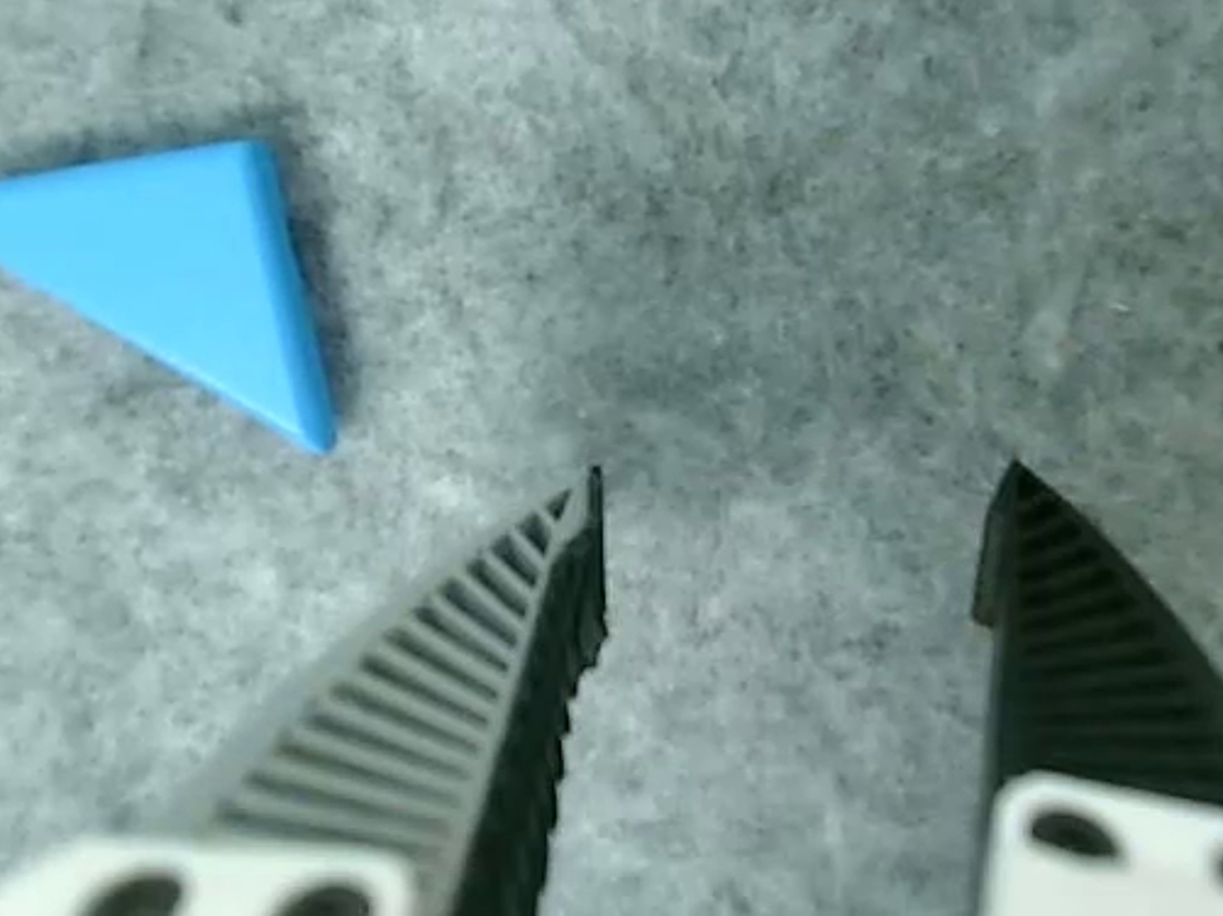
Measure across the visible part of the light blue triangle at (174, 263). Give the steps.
True size ≈ 2.4 cm
Edges: (130, 341), (248, 139)
Size in the image = √((248 - 130)² + (341 - 139)²) = 234 px
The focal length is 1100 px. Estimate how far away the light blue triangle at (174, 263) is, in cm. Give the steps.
Depth = focal length × true size / size in the image = 1100 × 2.4 / 234 = 11.3 cm
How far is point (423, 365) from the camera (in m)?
0.12
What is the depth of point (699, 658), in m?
0.13
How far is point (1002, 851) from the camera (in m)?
0.07
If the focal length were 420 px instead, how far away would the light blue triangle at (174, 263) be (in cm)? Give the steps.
Depth = focal length × true size / size in the image = 420 × 2.4 / 234 = 4.3 cm
